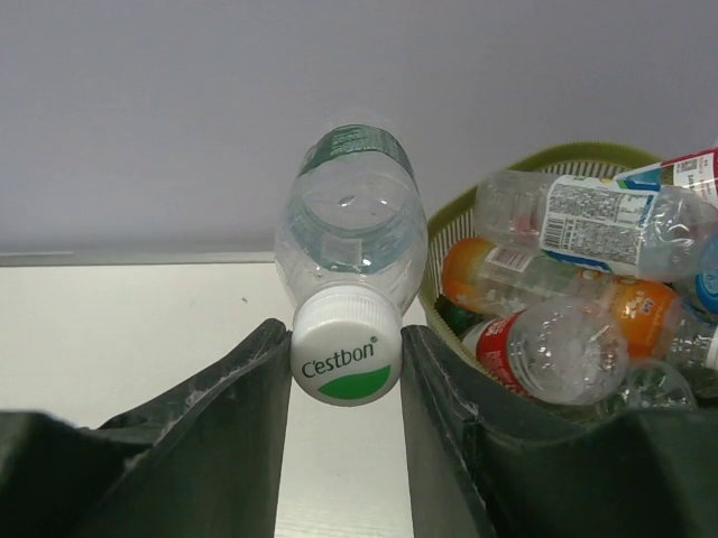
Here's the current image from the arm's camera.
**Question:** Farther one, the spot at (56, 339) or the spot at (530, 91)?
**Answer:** the spot at (56, 339)

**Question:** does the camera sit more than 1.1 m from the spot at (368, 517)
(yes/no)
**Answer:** no

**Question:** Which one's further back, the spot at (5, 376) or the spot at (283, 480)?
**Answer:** the spot at (5, 376)

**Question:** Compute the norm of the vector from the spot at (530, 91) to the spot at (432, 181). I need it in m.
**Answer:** ~0.173 m

